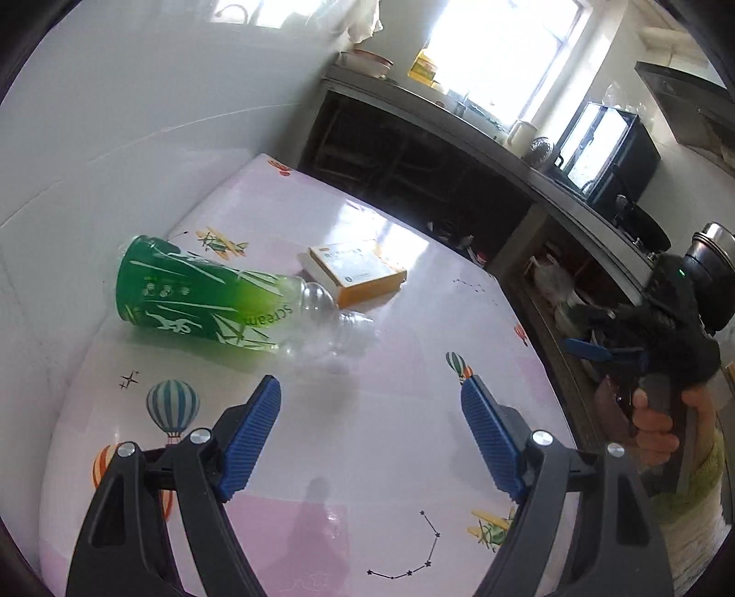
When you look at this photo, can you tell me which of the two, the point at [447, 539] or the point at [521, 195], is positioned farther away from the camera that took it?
point at [521, 195]
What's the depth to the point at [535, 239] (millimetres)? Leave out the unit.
961
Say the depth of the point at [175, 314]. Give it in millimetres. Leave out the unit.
162
